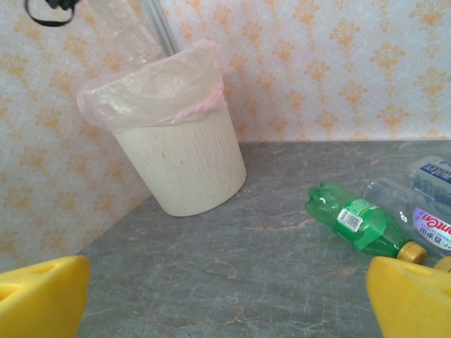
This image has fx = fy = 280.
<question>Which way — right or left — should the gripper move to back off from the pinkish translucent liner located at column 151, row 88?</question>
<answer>right</answer>
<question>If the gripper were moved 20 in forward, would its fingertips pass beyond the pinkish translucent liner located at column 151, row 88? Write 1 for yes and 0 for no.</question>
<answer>1</answer>
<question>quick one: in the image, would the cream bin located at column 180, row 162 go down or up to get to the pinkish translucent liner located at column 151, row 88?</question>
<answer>up</answer>
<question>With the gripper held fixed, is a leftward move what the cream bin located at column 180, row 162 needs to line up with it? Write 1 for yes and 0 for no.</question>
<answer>0</answer>
